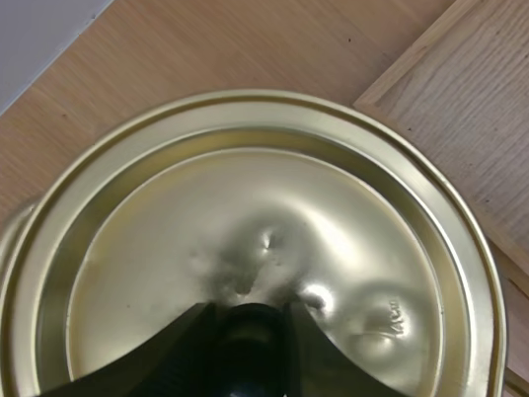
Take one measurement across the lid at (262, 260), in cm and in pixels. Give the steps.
True span ~ 16.3 cm
Edge pixels: (24, 234), (498, 286)
Apparent span = sqrt((498 - 24)**2 + (286 - 234)**2) = 477 px
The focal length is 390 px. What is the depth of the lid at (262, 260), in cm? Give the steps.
Depth = focal length * true span / apparent span = 390 * 16.3 / 477 = 13.3 cm
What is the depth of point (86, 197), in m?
0.131
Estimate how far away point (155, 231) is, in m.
0.139
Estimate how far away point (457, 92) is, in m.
0.210
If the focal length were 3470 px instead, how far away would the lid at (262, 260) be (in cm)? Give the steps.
Depth = focal length * true span / apparent span = 3470 * 16.3 / 477 = 118.6 cm
